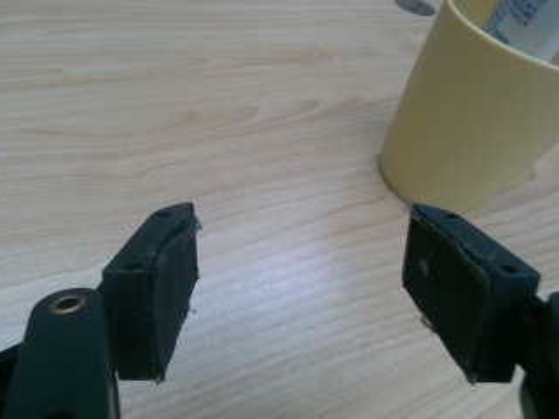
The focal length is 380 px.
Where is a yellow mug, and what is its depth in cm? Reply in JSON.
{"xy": [493, 102], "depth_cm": 16.2}
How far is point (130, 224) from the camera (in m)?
0.19
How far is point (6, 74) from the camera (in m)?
0.24
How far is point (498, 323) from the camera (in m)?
0.07
